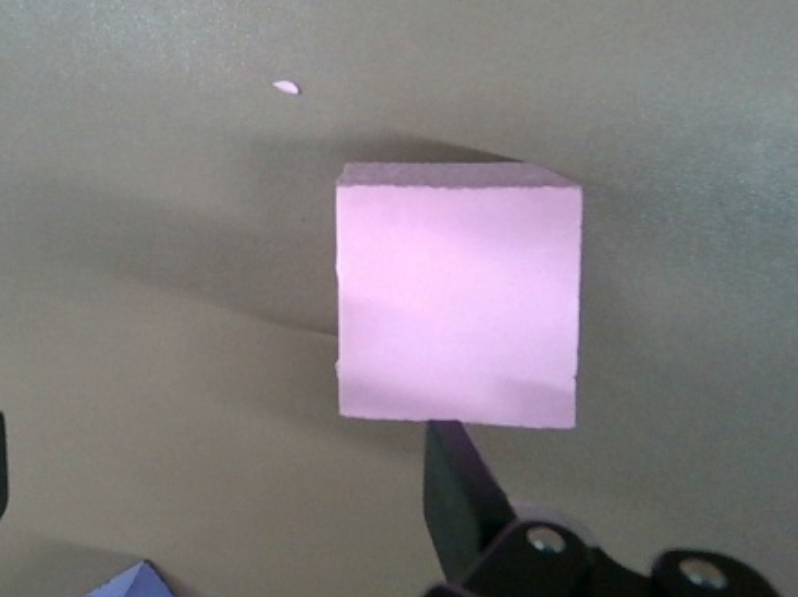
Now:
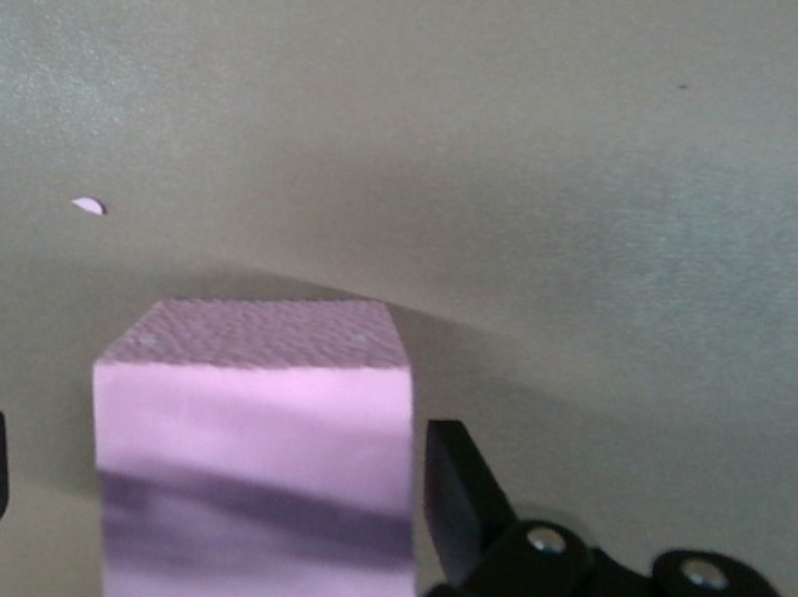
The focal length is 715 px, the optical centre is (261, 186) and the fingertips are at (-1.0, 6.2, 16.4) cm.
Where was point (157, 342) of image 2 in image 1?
[371, 178]
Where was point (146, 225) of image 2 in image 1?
[336, 102]
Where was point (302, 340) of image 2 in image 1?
[485, 177]
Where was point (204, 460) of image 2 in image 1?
[419, 258]
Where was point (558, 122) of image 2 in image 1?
[687, 11]
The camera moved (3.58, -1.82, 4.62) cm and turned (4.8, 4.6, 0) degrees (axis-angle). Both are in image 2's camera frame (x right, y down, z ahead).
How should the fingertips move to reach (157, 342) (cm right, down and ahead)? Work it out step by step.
Match in image 1: (371, 178)
Lens distortion: small
Without the rotation = (371, 178) rotated by (-4.8, -4.6, 0) degrees = (313, 238)
Shift in x = 313 - 157 = 156 px
Pixels from centre = 313 - 261 = 52 px
Depth = (focal length × move right - pixels from centre × move ahead) / shift = (715 × 3.58 - 52 × 4.62) / 156 = (2559.7 - 240.24) / 156 = 2319.46 / 156 = 14.9 cm
Right of the camera = (x - centre x) × depth / focal length = (157 - 261) × 14.9 / 715 = -2.2 cm
Down from the camera = (y - centre y) × depth / focal length = (342 - 186) × 14.9 / 715 = 3.3 cm
From the fingertips = (right, down, depth) - fingertips = (-2.2, 3.3, 14.9) - (-1.0, 6.2, 16.4) = (-1.2, -2.9, -1.5) cm
If I closed now, would that point be between the fingertips? no
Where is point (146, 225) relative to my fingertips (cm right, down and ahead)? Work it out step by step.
Match in image 1: (336, 102)
Lens distortion: small
Without the rotation = (336, 102) rotated by (-4.8, -4.6, 0) degrees = (278, 163)
Shift in x = 278 - 146 = 132 px
Pixels from centre = 278 - 261 = 17 px
Depth = (focal length × move right - pixels from centre × move ahead) / shift = (715 × 3.58 - 17 × 4.62) / 132 = (2559.7 - 78.54) / 132 = 2481.16 / 132 = 18.8 cm
Right of the camera = (x - centre x) × depth / focal length = (146 - 261) × 18.8 / 715 = -3.0 cm
Down from the camera = (y - centre y) × depth / focal length = (225 - 186) × 18.8 / 715 = 1.0 cm
From the fingertips = (right, down, depth) - fingertips = (-3.0, 1.0, 18.8) - (-1.0, 6.2, 16.4) = (-2.0, -5.2, 2.4) cm
If I closed now, would that point be between the fingertips? no
